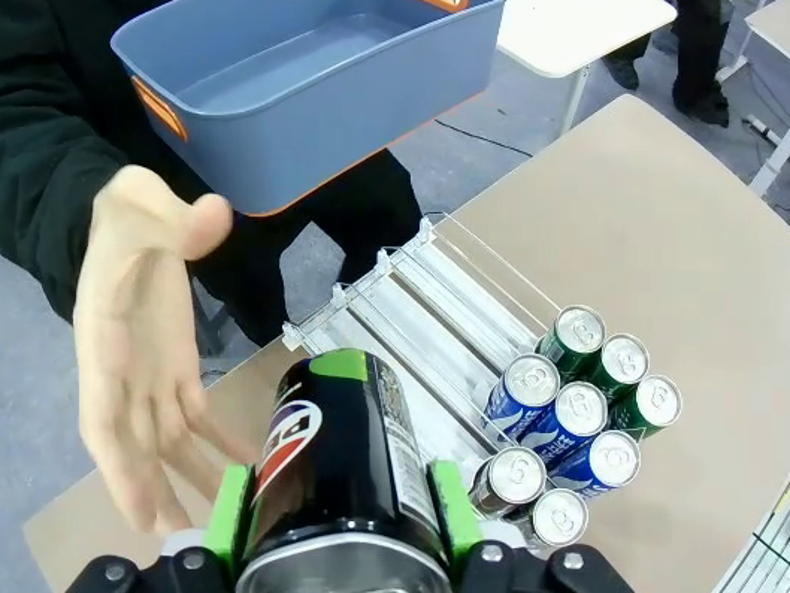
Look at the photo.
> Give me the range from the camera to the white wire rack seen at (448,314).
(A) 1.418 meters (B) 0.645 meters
B
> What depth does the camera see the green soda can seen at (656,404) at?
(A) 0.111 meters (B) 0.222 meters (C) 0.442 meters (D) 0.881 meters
C
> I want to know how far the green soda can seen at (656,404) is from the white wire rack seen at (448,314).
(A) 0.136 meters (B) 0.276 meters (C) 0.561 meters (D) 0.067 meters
B
